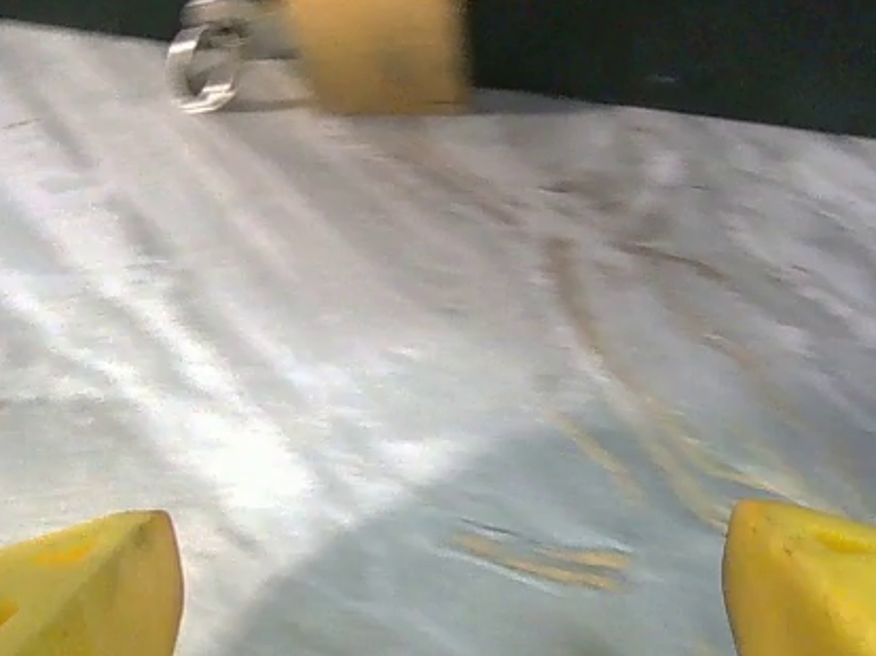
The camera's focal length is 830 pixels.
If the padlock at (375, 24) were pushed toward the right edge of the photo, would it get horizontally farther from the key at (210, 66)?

Yes.

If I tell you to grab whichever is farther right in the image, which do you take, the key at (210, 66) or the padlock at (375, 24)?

The padlock.

